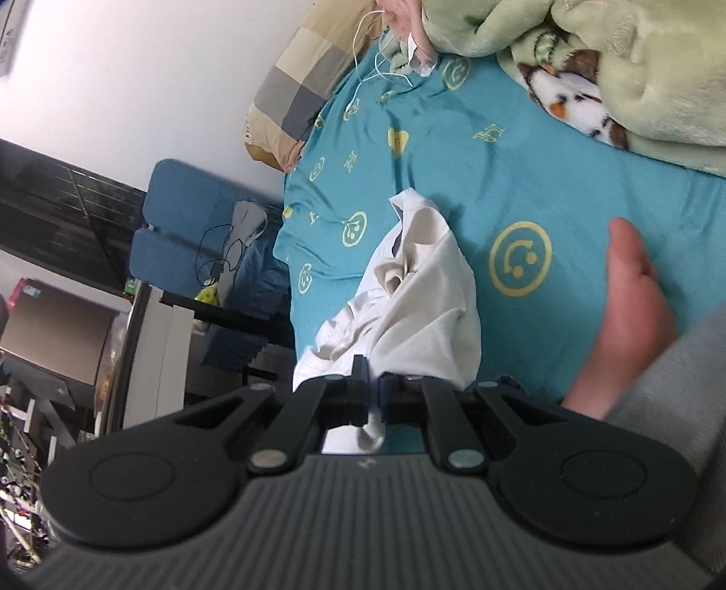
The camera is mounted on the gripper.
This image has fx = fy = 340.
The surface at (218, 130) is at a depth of 49.0 in.
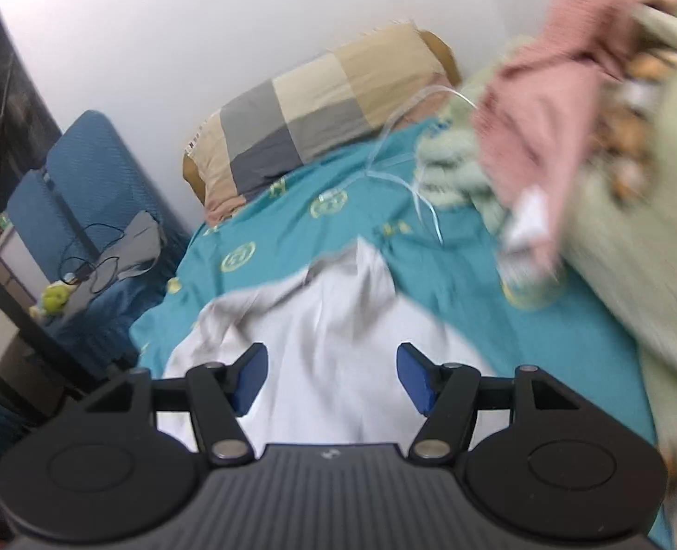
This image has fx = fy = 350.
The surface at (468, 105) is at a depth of 17.4 in.
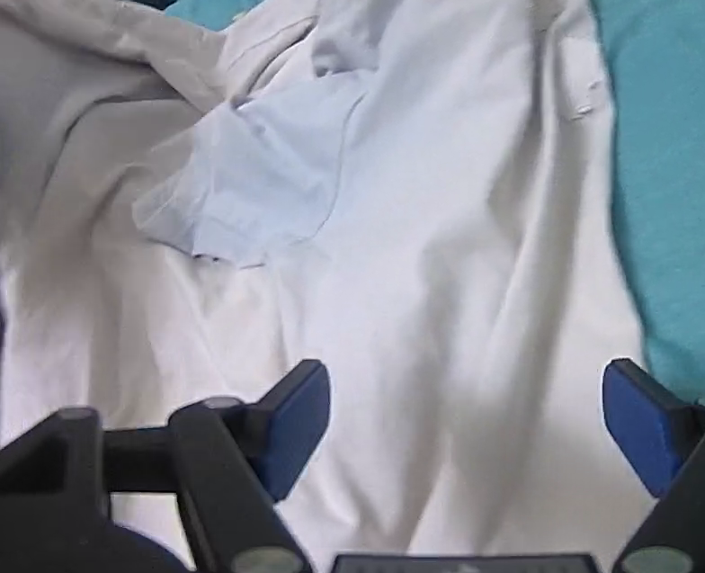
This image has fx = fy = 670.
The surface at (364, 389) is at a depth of 8.4 in.
